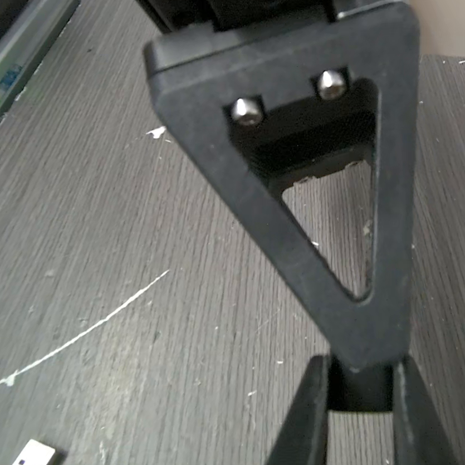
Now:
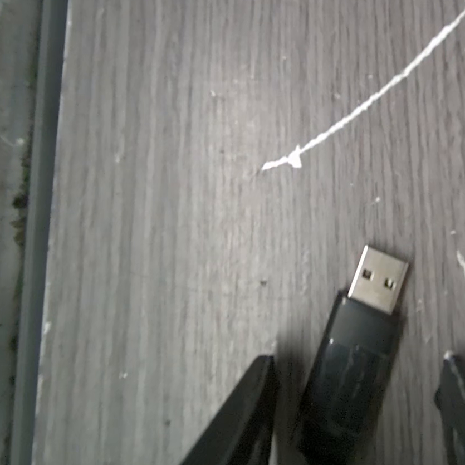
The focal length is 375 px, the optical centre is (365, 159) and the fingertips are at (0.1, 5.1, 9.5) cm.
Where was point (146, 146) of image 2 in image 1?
out of view
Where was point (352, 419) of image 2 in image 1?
out of view
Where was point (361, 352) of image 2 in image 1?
out of view
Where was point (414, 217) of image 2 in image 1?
[79, 418]
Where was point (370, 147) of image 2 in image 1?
[66, 369]
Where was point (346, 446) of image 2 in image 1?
out of view
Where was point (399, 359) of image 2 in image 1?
out of view
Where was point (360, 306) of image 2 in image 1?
out of view
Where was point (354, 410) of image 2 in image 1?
out of view
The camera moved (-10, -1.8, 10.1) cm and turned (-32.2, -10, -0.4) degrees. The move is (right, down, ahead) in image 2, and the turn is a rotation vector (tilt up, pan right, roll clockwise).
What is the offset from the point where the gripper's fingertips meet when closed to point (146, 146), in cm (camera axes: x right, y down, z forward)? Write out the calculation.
Same point in image 1: out of view, so can't triangulate
Depth: about 10.9 cm
Right of the camera = (x - centre x) * depth / focal length = (146 - 365) * 10.9 / 375 = -6.4 cm
Down from the camera = (y - centre y) * depth / focal length = (146 - 159) * 10.9 / 375 = -0.4 cm
From the fingertips = (right, down, depth) - fingertips = (-6.4, -0.4, 10.9) - (0.1, 5.1, 9.5) = (-6.5, -5.5, 1.4) cm
If I closed now, would that point be between the fingertips? no
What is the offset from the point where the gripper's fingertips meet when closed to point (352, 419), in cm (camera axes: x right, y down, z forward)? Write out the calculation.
Same point in image 1: out of view, so can't triangulate
Depth: about 9.0 cm
Right of the camera: about -0.3 cm
Down from the camera: about 5.8 cm
From the fingertips = (right, down, depth) - fingertips = (-0.3, 5.8, 9.0) - (0.1, 5.1, 9.5) = (-0.4, 0.7, -0.5) cm
If I closed now, would that point be between the fingertips? yes
